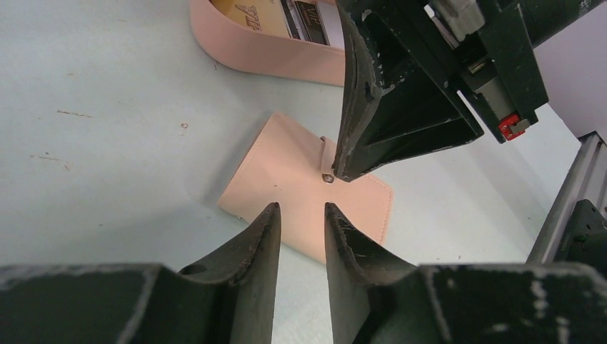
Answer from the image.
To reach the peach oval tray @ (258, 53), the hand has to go left.
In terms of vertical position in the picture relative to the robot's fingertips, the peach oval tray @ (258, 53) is further up.
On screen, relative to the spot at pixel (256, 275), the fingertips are higher.
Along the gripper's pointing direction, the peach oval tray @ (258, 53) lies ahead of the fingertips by 12 centimetres.
